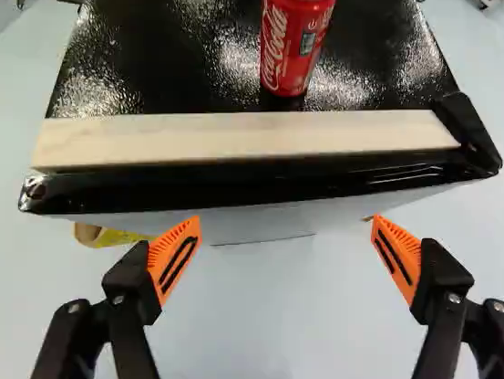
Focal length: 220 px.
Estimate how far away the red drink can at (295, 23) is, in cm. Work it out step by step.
True size ≈ 5.5 cm
Opposite edges: (260, 19), (326, 28)
Size in pixels = √((326 − 260)² + (28 − 19)²) = 67 px
Distance = focal length × true size ÷ size in pixels = 220 × 5.5 ÷ 67 = 18.1 cm
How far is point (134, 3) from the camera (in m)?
0.266
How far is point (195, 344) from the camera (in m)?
0.790
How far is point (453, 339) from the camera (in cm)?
8.8
